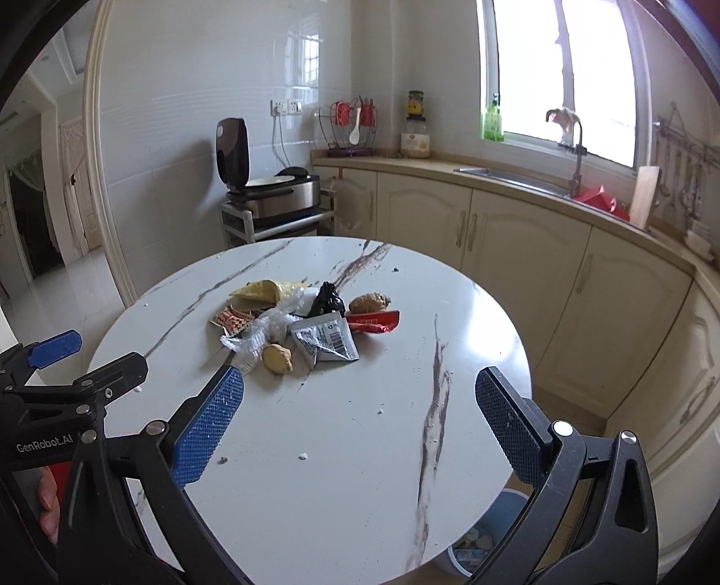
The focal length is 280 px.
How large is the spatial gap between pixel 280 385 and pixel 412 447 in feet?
0.39

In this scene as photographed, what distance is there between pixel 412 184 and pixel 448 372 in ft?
2.71

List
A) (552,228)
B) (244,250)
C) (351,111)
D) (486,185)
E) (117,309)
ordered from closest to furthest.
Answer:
(244,250)
(552,228)
(486,185)
(117,309)
(351,111)

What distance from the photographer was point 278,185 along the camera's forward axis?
2.886 feet

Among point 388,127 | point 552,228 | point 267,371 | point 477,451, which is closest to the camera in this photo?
point 477,451

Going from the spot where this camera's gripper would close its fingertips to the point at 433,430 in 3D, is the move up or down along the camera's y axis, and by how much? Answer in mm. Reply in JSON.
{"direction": "down", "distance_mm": 68}

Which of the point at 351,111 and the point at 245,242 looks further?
the point at 351,111

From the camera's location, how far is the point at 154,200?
0.78 meters

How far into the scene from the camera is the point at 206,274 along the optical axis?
0.39m

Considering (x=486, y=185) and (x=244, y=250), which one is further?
(x=486, y=185)

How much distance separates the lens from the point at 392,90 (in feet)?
3.66

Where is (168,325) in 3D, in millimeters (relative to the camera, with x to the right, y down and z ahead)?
(-231, 45, 283)

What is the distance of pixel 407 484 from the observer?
0.476 ft

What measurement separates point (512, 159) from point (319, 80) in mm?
997

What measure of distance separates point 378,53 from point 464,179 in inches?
37.10

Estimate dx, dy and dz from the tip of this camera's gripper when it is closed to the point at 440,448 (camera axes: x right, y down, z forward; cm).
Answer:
(5.9, 7.7, 3.8)

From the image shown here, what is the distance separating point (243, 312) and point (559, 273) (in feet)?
2.73

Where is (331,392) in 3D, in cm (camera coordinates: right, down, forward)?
(-2.0, 8.4, 21.5)

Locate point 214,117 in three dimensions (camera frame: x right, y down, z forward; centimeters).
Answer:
(-54.2, -66.3, 81.6)

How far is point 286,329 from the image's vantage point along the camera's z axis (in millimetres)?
266

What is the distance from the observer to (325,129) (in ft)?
3.81

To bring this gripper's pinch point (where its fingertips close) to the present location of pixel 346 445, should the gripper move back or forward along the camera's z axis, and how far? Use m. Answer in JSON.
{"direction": "forward", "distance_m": 0.044}

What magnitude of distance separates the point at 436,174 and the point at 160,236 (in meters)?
1.02

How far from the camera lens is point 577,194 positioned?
0.76m

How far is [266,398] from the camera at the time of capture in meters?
0.21

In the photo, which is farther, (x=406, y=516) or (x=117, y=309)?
(x=117, y=309)

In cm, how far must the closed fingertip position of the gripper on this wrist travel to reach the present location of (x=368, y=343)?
13.9
